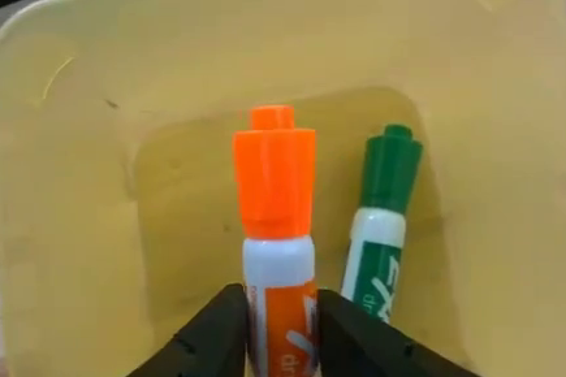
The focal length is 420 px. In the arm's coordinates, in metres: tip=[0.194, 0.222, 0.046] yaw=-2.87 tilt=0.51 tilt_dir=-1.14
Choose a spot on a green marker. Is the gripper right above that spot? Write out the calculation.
Green marker: at (379, 242)
Where the gripper would land: (284, 305)
Gap right in the picture ≈ 0.029 m
Gap up in the picture ≈ 0.019 m
Picture right, in the arm's axes = (cos(yaw), sin(yaw)) = (cos(-2.87), sin(-2.87)) = (-0.963, -0.268)
Picture up, in the arm's axes = (-sin(yaw), cos(yaw)) = (0.268, -0.963)
Move = gap right × picture right + gap up × picture up = 0.029 × (-0.963, -0.268) + 0.019 × (0.268, -0.963) = (-0.023, -0.026) m
New position = tip + move = (0.194, 0.222) + (-0.023, -0.026) = (0.171, 0.196) m
Distance to move = √((-0.023)² + (-0.026)²) = 0.035 m
Lined up (within 0.02 m)? 0.035 ≥ 0.02, so no
